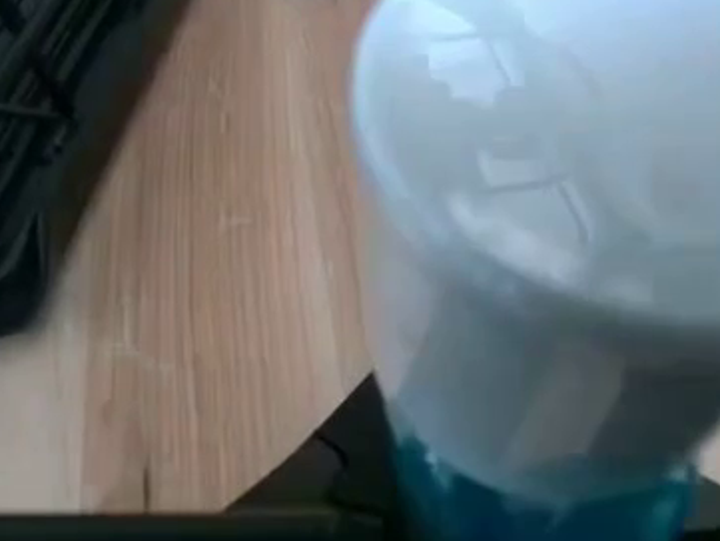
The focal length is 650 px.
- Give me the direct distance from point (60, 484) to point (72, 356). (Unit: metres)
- Around 0.022 m, point to point.
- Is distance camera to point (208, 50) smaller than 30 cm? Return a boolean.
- True
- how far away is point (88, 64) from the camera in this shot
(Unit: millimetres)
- Somewhere near 129 mm.
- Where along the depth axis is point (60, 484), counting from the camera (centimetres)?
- Approximately 10.6 cm.
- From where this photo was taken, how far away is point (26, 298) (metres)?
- It's roughly 0.115 m from the lens.
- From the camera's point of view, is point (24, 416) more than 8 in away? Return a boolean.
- False
